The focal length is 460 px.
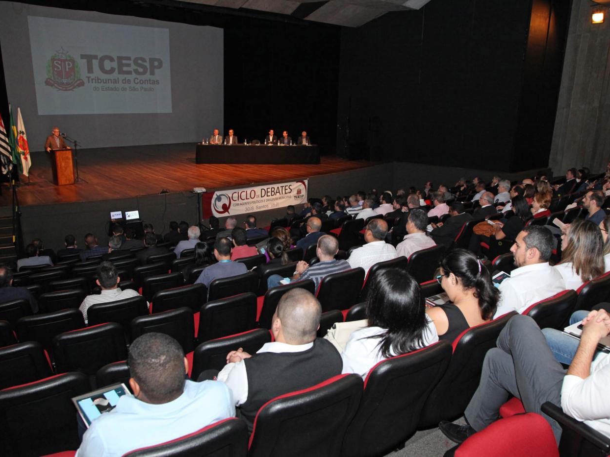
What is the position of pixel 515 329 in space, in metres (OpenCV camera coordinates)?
(0.91, 0.44, 1.98)

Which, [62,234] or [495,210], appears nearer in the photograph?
[495,210]

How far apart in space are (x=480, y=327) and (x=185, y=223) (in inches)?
243

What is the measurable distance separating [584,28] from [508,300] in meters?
11.8

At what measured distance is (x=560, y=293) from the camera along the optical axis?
255cm

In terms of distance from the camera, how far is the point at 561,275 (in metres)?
3.17

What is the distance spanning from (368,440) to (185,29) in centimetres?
1570

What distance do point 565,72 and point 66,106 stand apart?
544 inches

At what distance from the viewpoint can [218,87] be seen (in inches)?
651

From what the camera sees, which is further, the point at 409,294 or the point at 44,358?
the point at 44,358

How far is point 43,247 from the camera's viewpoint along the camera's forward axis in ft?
27.9

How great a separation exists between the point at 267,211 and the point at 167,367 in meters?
9.25

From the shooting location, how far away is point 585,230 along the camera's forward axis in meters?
3.11

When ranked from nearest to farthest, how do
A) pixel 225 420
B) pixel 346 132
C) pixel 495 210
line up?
pixel 225 420 → pixel 495 210 → pixel 346 132

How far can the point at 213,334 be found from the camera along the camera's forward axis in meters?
3.31

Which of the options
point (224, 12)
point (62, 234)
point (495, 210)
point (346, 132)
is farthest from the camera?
point (346, 132)

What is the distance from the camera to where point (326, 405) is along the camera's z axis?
1.66 m

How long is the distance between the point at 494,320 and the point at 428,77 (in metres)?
11.7

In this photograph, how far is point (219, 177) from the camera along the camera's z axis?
443 inches

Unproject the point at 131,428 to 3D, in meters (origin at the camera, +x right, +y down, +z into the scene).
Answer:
(-0.58, 0.66, 1.53)

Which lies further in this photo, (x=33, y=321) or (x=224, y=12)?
(x=224, y=12)

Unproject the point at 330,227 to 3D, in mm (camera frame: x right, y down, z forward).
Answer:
(397, -22, 7050)

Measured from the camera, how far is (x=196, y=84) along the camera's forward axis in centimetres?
1592
